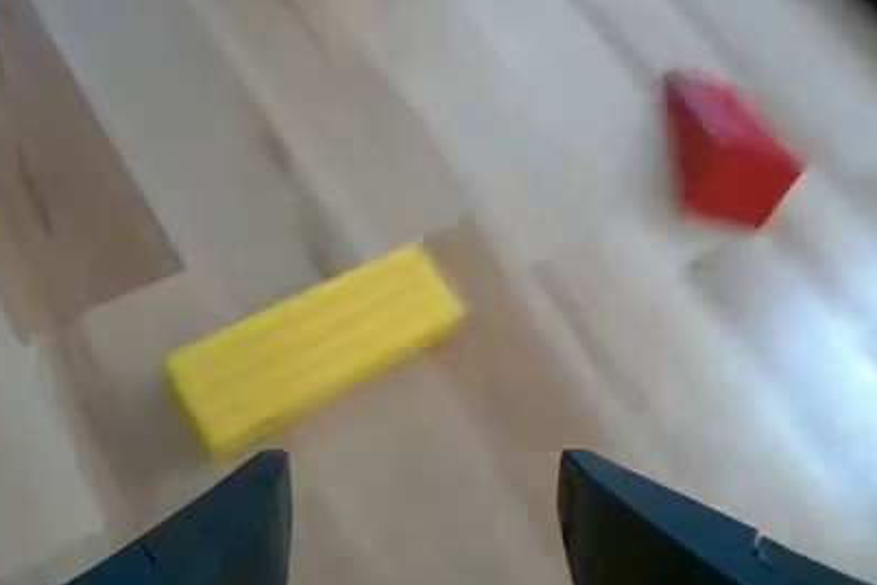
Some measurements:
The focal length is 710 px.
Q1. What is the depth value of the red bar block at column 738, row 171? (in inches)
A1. About 8.8 in

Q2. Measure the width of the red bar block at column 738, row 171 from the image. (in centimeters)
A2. About 3.6 cm

